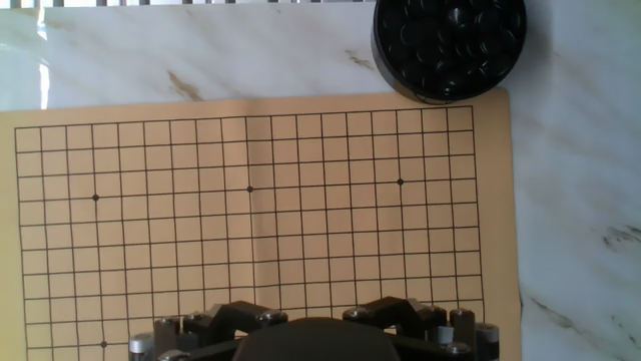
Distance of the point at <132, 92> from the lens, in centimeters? 42.1 centimeters
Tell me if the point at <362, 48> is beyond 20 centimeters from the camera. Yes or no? yes
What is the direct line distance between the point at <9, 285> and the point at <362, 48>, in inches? 15.5 inches
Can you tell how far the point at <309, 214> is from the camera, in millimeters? 424 millimeters
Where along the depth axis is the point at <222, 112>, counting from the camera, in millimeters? 423 millimeters
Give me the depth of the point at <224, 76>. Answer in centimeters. 42.4 centimeters
